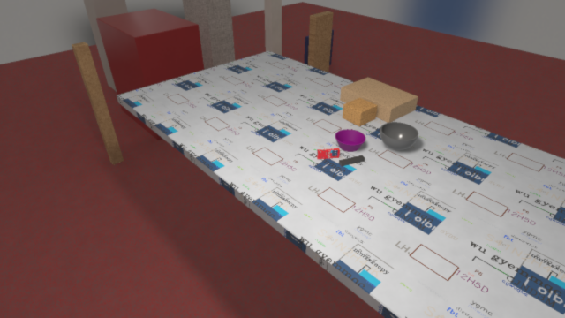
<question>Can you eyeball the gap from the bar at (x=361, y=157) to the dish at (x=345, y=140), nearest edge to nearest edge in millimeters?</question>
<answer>27</answer>
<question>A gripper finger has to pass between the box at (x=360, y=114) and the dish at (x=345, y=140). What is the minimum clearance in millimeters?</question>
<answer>77</answer>
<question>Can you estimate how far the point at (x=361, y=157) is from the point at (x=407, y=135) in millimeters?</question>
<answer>169</answer>
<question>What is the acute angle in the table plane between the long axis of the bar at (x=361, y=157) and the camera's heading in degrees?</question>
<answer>70</answer>
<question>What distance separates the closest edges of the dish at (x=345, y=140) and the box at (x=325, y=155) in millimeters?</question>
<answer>18</answer>
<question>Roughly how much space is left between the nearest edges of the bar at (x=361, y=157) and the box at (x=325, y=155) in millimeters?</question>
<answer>21</answer>
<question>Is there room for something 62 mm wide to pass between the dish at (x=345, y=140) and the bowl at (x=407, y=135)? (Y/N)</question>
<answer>N</answer>
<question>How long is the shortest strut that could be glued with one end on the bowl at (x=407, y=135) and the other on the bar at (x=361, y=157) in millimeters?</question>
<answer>75</answer>
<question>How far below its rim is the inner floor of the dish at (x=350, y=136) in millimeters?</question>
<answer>29</answer>
